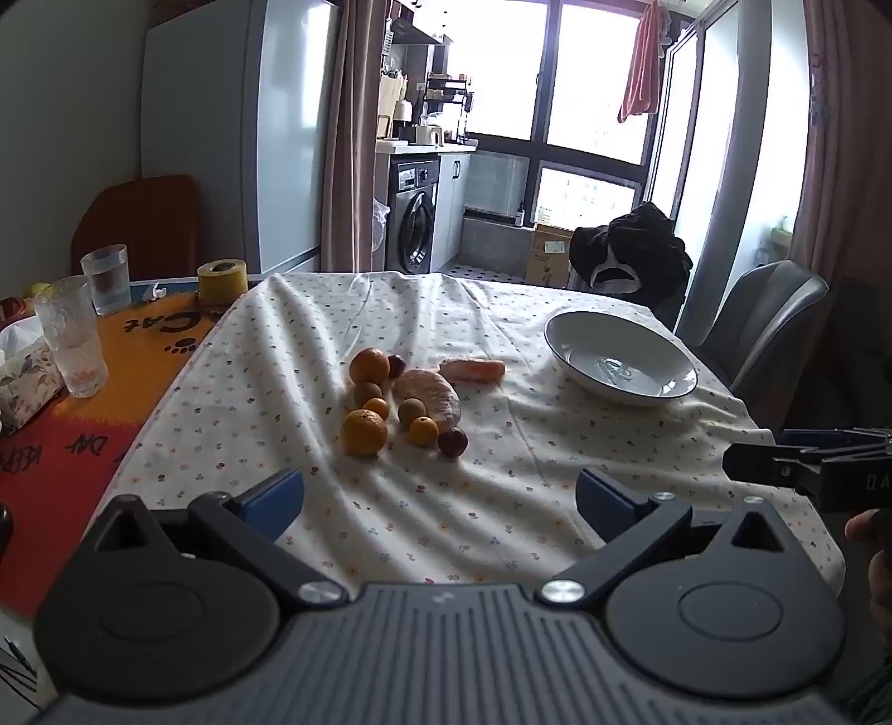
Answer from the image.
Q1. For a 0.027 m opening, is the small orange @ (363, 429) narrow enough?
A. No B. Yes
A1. A. No

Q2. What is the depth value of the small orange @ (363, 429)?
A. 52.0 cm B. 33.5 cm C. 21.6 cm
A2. B. 33.5 cm

